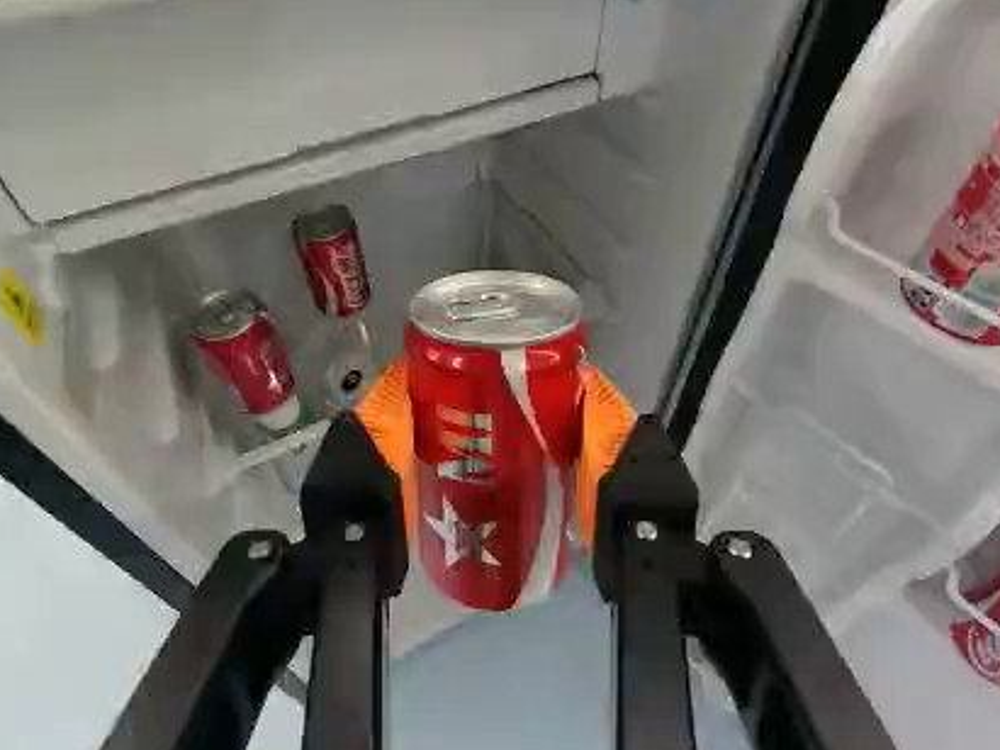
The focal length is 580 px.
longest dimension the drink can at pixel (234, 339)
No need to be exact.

13cm

